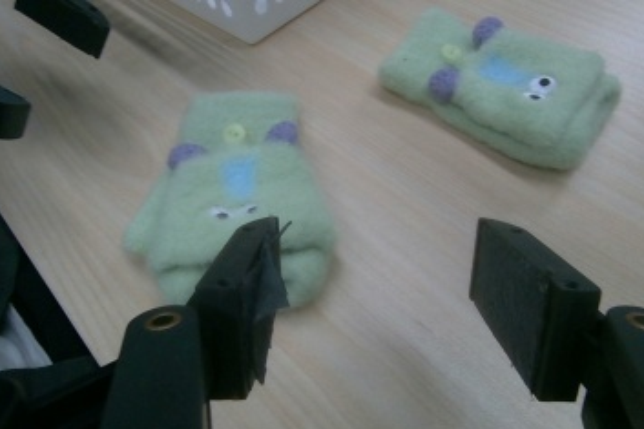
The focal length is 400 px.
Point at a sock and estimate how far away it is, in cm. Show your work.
Location: (522, 90)
Opposite edges: (409, 33), (601, 129)
Size in pixels = √((601 − 409)² + (129 − 33)²) = 215 px
Actual size ≈ 10.7 cm
Depth = focal length × actual size ÷ size in pixels = 400 × 10.7 ÷ 215 = 19.9 cm
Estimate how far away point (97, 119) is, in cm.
22.1
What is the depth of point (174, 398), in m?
0.05
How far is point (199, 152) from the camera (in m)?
0.17
